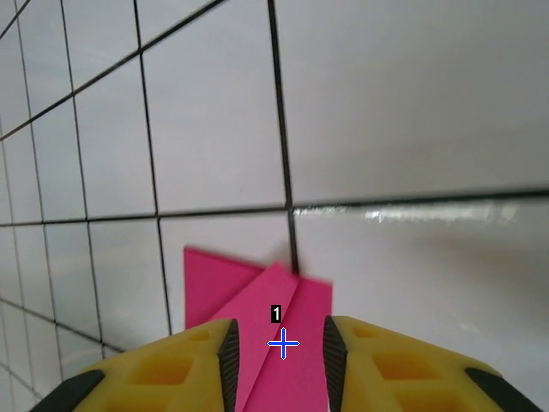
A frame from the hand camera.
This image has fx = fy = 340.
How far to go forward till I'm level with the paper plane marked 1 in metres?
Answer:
Roughly 0.042 metres ahead of the tips.
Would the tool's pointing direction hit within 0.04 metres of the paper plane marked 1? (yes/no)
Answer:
no
